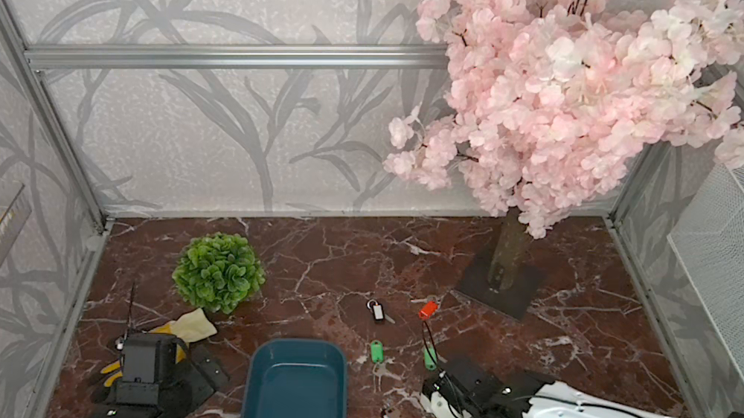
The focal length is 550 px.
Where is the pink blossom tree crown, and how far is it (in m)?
(542, 121), 0.670 m
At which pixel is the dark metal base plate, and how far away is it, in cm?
(517, 300), 108.4 cm
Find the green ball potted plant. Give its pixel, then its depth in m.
(220, 272), 0.958 m
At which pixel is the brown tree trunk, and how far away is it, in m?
(501, 274), 1.054 m
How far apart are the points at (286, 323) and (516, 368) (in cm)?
43.3
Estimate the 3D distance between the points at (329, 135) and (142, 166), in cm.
40.8
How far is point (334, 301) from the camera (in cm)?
108.5
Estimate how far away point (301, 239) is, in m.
1.197
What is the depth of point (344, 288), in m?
1.104
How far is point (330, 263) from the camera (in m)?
1.154
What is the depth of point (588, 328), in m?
1.048
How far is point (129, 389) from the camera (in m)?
0.643
